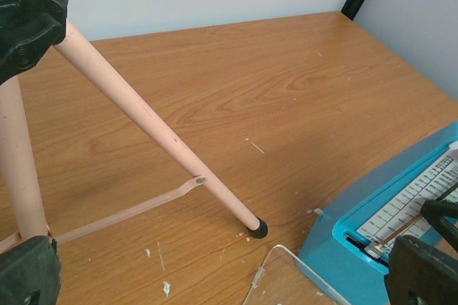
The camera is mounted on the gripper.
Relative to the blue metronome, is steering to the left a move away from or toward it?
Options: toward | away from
away from
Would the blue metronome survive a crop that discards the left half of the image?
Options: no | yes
yes
